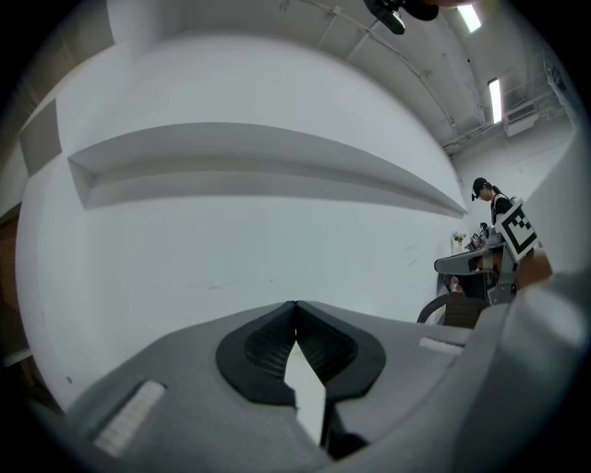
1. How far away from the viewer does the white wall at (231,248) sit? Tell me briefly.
Looks like 40.8 cm.
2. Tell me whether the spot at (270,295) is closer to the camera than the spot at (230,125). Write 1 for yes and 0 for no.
0
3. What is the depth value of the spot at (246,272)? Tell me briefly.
About 41.1 cm from the camera.
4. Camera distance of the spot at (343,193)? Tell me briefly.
It's roughly 61.4 cm from the lens.
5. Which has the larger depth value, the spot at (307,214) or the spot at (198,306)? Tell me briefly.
It's the spot at (307,214).
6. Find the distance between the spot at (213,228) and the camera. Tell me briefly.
39.9 cm, roughly.
